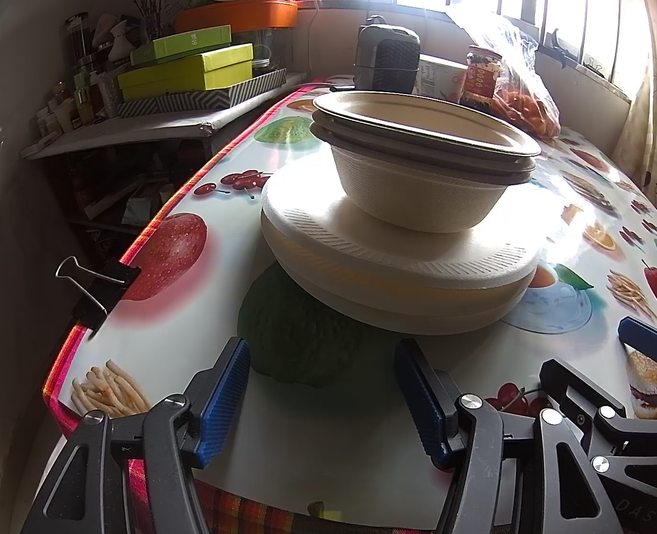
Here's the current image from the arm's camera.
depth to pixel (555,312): 0.140 meters
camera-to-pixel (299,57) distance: 0.658 meters
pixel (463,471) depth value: 0.051 meters
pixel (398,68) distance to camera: 0.383 meters
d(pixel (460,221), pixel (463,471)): 0.115 meters
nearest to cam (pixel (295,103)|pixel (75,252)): Pixel (295,103)
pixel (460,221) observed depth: 0.136 meters
